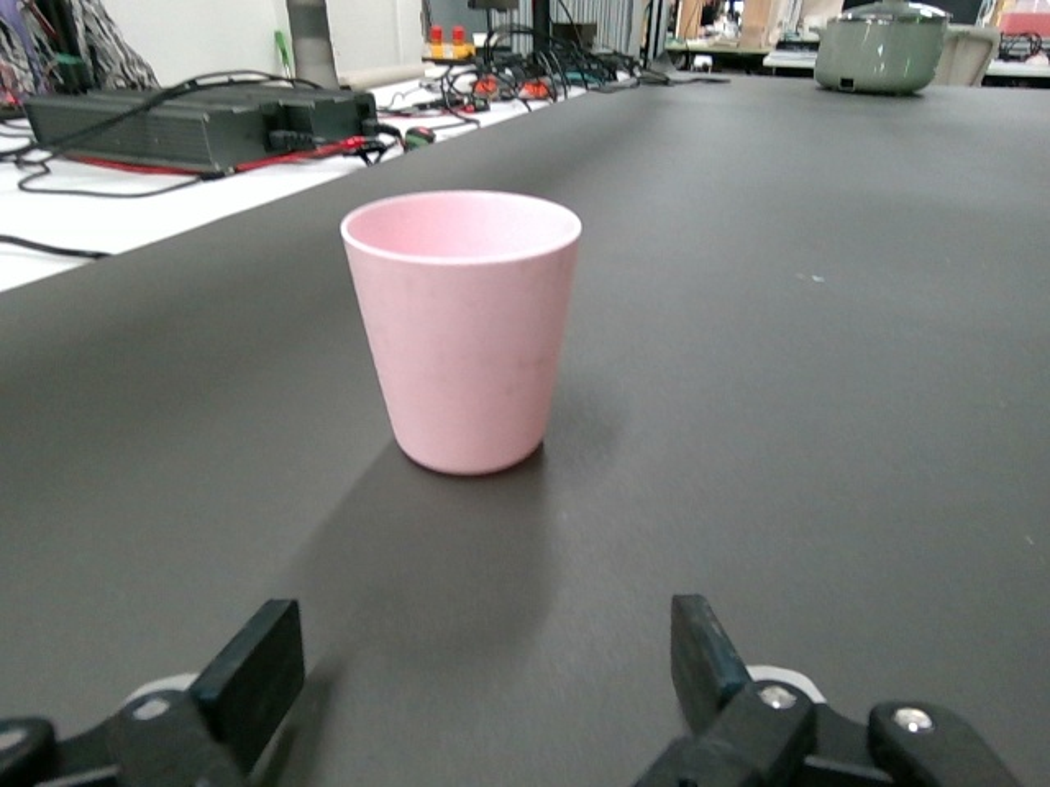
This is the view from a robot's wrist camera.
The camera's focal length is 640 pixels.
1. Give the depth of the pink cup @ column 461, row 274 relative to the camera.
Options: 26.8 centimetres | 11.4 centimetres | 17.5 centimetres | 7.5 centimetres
17.5 centimetres
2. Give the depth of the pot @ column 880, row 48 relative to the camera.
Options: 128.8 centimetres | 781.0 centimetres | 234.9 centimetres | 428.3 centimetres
128.8 centimetres
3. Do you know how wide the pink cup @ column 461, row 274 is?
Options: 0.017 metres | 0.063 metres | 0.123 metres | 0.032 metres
0.063 metres
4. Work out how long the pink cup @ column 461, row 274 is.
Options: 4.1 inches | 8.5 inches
4.1 inches
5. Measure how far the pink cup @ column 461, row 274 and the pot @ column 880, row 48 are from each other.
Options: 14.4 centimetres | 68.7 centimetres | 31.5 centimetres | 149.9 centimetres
149.9 centimetres
